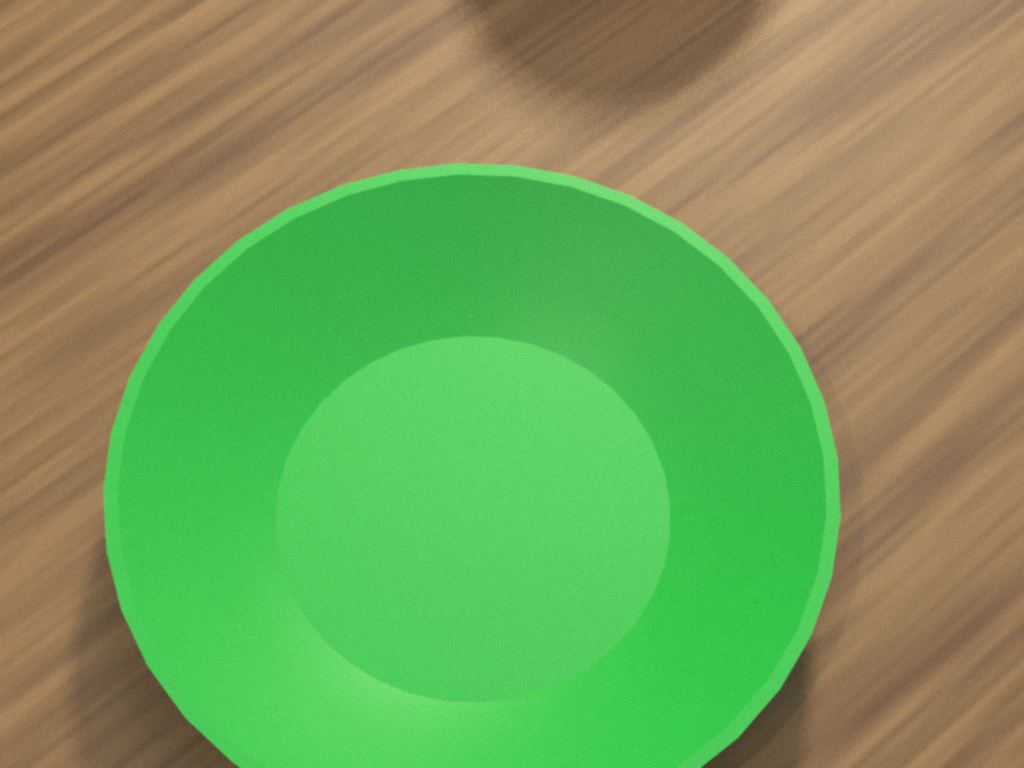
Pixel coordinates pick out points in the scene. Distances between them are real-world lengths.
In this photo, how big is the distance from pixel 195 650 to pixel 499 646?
0.07 meters

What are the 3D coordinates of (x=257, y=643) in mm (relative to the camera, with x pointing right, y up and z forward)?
(-54, -55, 407)

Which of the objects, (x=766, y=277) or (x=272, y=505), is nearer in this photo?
(x=272, y=505)

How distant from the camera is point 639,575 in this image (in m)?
0.42

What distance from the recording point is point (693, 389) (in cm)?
43.4

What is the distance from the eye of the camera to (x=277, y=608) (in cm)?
41.5

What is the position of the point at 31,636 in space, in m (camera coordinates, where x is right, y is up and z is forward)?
(-0.105, -0.055, 0.418)

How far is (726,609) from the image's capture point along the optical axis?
1.341 feet

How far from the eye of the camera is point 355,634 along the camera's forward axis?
0.41 metres

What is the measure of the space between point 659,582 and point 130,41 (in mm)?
196

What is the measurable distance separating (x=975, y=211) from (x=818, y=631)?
0.385 ft

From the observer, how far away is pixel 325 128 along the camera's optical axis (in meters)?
0.48

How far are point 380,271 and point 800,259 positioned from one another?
10.2 cm

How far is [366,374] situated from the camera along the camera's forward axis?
1.452ft

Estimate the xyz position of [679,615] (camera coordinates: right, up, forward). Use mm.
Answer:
(36, -50, 414)

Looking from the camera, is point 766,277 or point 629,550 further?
point 766,277

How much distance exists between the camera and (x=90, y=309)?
0.45m

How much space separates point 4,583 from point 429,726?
0.331 ft

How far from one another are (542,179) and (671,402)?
0.195 ft

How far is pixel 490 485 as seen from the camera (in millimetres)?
431
